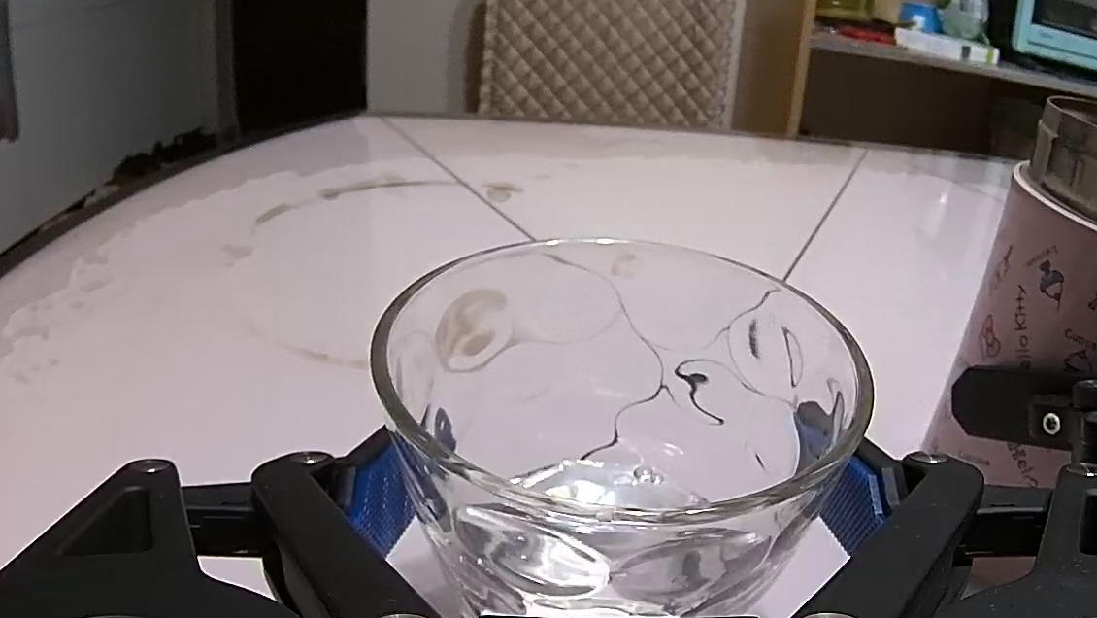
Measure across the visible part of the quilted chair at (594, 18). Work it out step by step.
Actual size: about 43.3 cm
Endpoints: (485, 10), (740, 30)
Size in the image = sqrt((740 - 485)^2 + (30 - 10)^2) = 256 px
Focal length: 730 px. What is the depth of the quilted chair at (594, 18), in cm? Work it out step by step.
Distance from the camera = focal length * actual size / size in the image = 730 * 43.3 / 256 = 123.5 cm
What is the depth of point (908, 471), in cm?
10.3
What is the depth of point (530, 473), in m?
0.145
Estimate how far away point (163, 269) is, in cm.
31.0
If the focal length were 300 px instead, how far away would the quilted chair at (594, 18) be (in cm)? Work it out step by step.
Distance from the camera = focal length * actual size / size in the image = 300 * 43.3 / 256 = 50.7 cm
